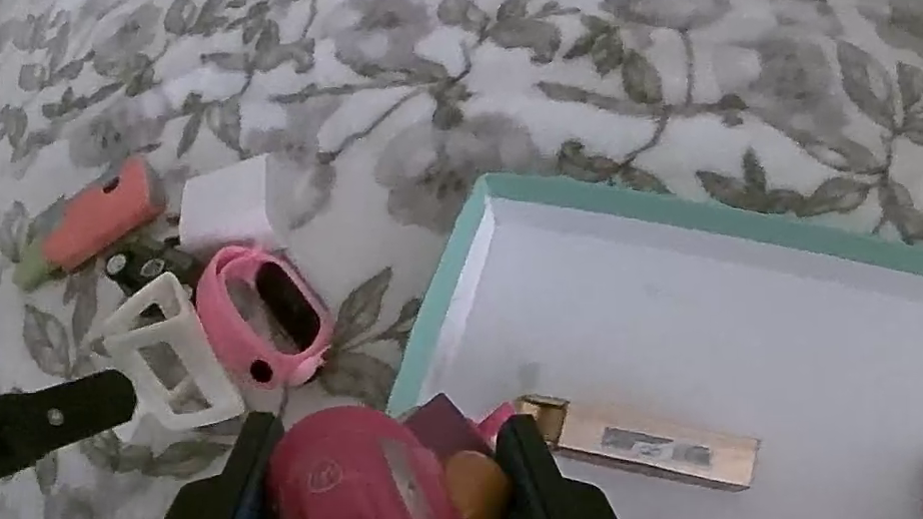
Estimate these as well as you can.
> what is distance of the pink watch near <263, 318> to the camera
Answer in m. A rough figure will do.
It's 0.24 metres away.
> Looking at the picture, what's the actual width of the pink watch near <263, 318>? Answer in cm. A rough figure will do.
That'd be about 6 centimetres.
